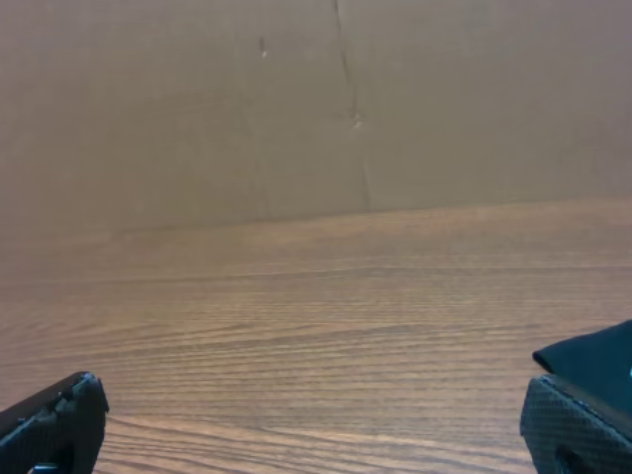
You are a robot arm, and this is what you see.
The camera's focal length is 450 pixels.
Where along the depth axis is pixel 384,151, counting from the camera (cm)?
59.5 centimeters
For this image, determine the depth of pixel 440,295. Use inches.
17.2 inches
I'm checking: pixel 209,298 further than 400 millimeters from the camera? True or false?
true
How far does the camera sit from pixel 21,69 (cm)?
63.7 centimeters
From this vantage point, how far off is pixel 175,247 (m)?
0.659 meters
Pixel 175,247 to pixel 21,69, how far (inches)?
13.3 inches
